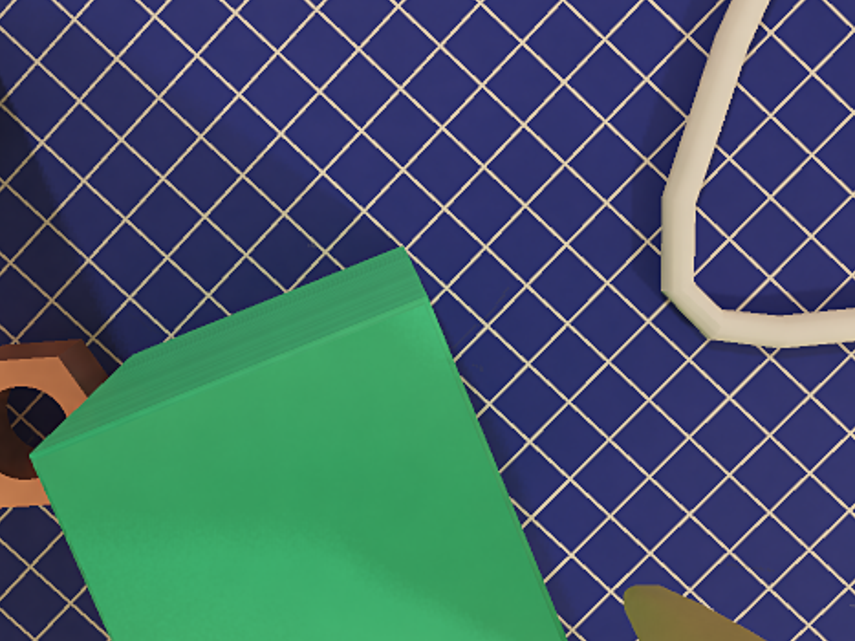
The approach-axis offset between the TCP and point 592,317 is 3.5 centimeters.
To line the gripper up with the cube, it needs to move 0.3 centimeters to the right.
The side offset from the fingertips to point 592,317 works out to 5.3 centimeters to the right.
